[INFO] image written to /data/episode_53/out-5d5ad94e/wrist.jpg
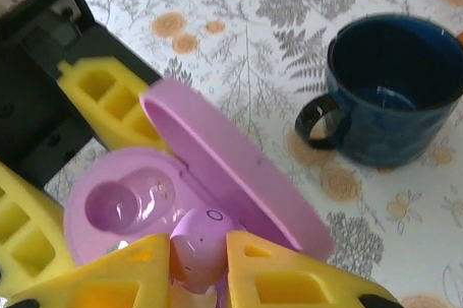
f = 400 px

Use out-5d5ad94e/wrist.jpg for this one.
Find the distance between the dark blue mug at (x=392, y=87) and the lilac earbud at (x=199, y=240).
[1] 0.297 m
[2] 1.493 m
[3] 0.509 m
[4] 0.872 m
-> 1
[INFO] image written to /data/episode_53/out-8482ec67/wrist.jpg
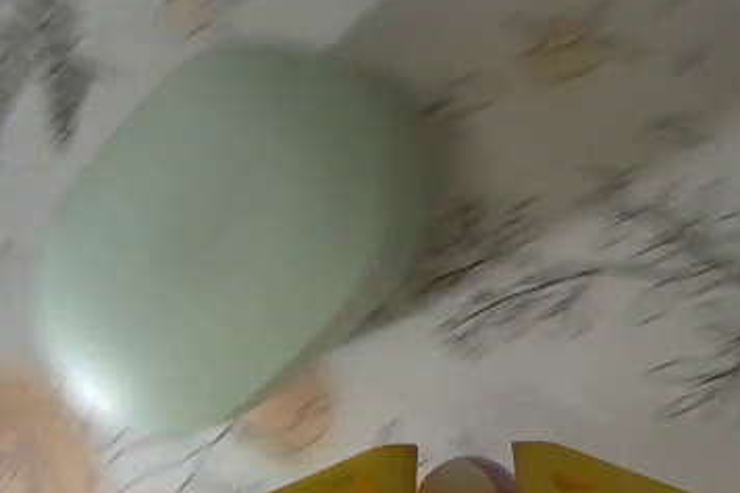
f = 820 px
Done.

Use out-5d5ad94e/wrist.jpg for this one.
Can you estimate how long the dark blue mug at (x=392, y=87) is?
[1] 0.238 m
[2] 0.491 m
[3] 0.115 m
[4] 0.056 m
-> 3
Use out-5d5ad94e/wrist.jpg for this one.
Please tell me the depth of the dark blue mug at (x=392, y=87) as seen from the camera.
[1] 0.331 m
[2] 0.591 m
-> 1
